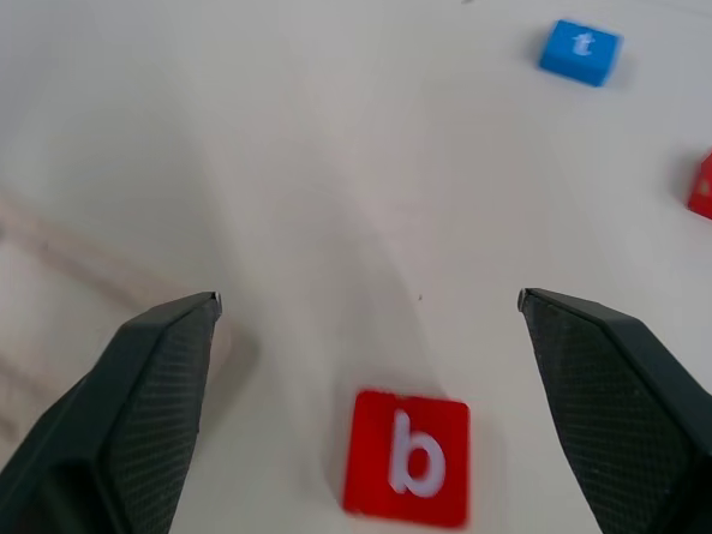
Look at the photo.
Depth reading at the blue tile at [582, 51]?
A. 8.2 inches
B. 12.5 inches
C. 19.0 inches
A
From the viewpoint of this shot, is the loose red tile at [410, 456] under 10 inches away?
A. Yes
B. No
A
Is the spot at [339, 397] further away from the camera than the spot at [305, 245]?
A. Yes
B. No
B
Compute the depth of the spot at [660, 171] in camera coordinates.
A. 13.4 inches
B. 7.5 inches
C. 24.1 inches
B
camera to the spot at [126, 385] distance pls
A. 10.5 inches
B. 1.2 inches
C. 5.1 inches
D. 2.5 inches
D
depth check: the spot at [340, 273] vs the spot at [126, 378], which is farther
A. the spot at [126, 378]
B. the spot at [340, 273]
B
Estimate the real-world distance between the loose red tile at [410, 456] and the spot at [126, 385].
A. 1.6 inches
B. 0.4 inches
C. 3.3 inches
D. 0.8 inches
C
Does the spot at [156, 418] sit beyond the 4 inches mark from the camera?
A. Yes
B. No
B
